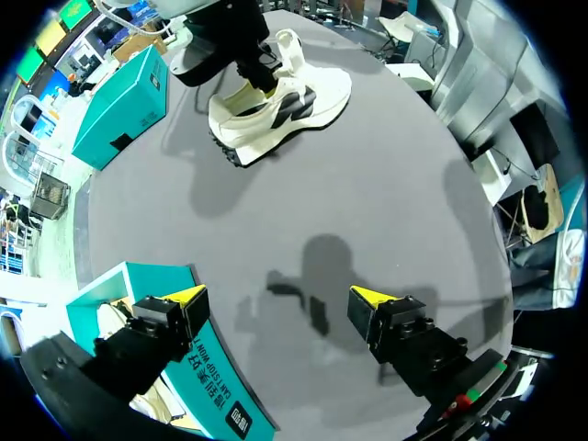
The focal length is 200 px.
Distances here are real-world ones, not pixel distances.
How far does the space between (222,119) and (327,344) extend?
0.374 m

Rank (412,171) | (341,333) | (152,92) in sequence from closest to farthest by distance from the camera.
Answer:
(341,333) → (412,171) → (152,92)

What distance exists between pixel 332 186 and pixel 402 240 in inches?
5.67

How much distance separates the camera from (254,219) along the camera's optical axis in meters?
0.300

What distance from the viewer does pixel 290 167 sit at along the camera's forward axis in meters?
0.314

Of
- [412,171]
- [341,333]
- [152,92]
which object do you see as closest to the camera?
[341,333]

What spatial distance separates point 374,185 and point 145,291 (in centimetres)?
35.8

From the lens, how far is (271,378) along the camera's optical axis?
0.238 metres

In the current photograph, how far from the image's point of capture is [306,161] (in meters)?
0.314

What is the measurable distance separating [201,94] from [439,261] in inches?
25.12

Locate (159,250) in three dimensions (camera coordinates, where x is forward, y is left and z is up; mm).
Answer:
(303, 240, -57)

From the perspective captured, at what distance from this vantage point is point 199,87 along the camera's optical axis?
1.306 feet

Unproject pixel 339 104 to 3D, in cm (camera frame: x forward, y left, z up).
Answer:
(31.0, -9.7, 21.7)

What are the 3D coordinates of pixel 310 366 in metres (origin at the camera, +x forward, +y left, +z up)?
(0.239, -0.035, -0.228)

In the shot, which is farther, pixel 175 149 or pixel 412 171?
pixel 175 149

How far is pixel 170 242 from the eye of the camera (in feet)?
1.001

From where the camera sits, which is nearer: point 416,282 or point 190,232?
point 416,282

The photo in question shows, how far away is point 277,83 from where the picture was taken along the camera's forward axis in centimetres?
23.5

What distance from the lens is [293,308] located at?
0.868ft

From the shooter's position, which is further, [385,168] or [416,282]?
[385,168]

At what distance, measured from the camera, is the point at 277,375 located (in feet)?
0.785

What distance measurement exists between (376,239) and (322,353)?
19.5cm

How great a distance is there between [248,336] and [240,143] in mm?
301
